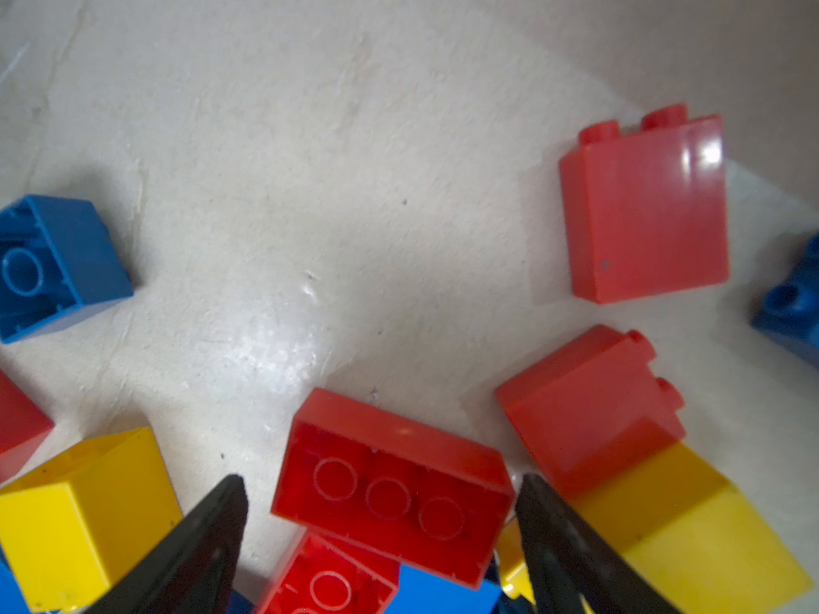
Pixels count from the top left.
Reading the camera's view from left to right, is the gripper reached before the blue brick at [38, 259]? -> no
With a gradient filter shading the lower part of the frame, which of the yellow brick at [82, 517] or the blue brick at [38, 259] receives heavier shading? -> the yellow brick
